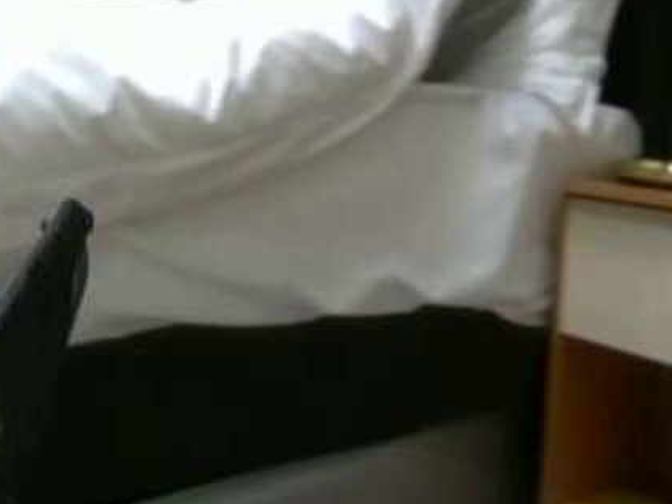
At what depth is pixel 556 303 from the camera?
1.039 m

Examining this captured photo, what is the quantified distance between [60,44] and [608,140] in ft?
2.447

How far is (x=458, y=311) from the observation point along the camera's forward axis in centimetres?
98.0

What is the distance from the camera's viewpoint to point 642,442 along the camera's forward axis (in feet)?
3.869

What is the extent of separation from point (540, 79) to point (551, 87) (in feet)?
0.057

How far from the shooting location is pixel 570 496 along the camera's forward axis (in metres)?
1.082

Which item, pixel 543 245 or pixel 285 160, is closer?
pixel 285 160

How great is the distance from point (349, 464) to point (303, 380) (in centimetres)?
10.7

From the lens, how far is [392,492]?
953 millimetres

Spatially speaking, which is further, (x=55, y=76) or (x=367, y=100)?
(x=367, y=100)

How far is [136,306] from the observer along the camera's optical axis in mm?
703

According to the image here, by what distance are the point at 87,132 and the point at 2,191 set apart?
0.073 metres

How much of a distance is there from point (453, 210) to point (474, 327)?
0.141 meters

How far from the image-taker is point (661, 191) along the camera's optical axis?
3.051 ft

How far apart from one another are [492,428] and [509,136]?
0.313m

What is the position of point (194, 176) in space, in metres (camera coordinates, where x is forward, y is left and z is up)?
(0.699, 0.127, 0.049)

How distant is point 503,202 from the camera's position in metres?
0.957

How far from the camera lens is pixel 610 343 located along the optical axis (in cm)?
96.4

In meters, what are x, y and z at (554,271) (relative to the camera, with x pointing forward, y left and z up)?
(1.022, -0.290, -0.021)

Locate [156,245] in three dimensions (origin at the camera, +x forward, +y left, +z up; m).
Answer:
(0.703, 0.162, 0.003)

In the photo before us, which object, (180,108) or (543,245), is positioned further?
(543,245)
